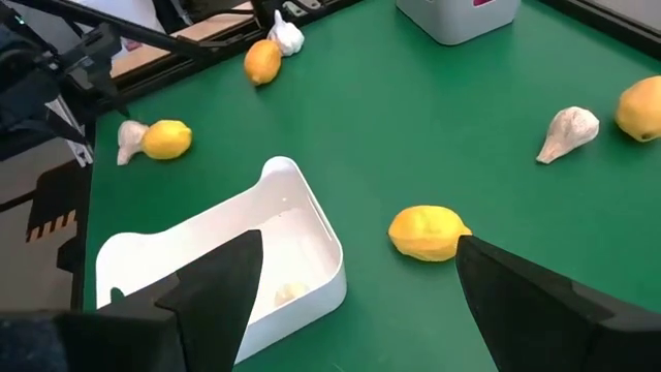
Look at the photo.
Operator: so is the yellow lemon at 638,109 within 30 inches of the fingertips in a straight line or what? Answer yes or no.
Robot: yes
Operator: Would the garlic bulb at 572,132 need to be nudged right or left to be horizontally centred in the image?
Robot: left
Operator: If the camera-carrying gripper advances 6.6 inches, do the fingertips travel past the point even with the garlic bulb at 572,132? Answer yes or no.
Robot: no
